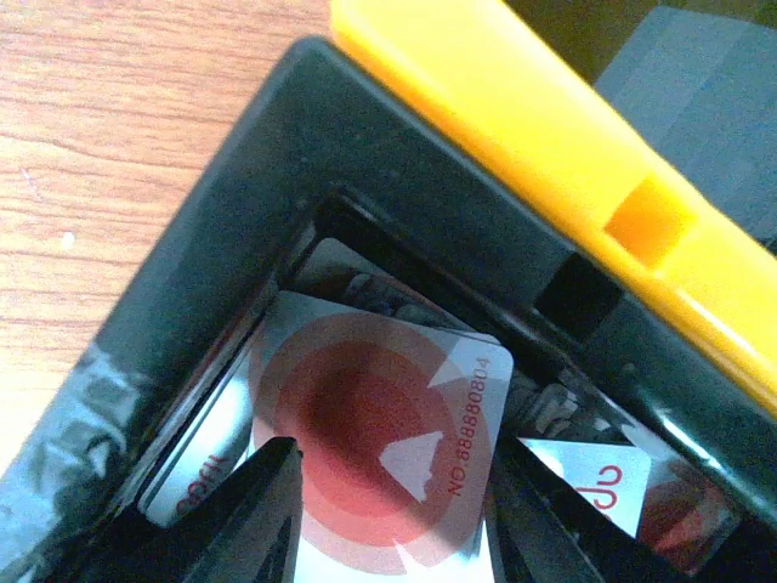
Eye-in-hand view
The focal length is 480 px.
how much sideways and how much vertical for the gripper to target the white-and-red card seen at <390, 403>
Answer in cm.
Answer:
left by 0.0 centimetres, up by 0.8 centimetres
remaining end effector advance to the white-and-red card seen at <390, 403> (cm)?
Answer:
about 1.0 centimetres
